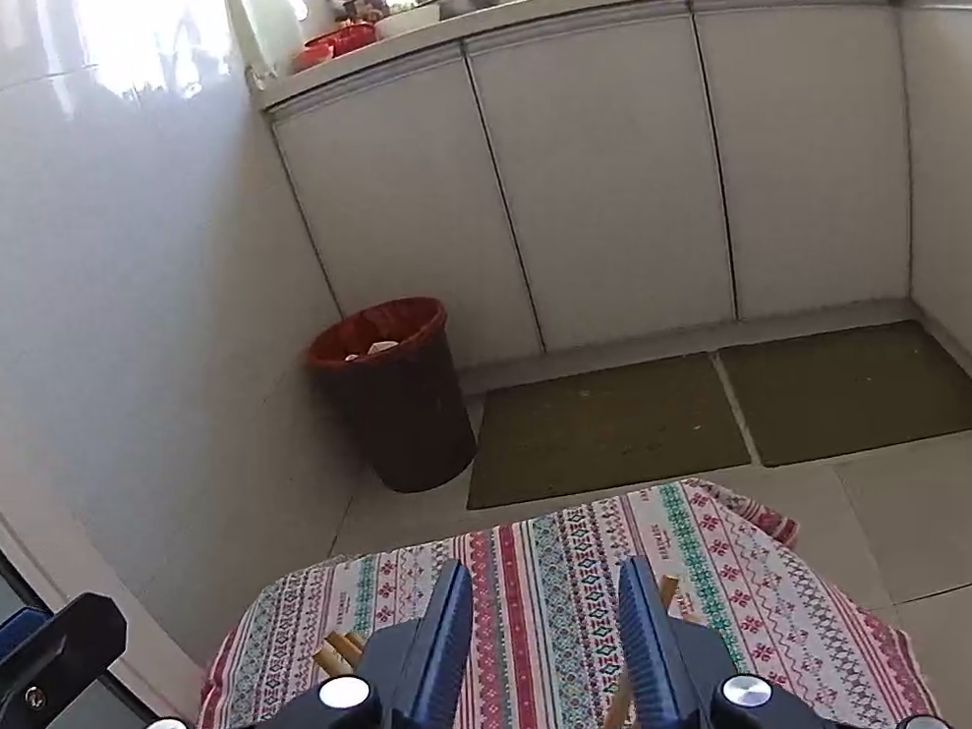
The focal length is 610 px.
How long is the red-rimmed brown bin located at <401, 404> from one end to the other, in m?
approx. 0.370 meters
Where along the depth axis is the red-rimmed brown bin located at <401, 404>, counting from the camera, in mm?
approx. 1015 millimeters
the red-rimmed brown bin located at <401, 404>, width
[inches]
approx. 8.7 inches
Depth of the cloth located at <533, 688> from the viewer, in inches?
approx. 17.6 inches
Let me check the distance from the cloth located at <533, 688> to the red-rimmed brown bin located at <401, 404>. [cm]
approx. 66.4 centimeters
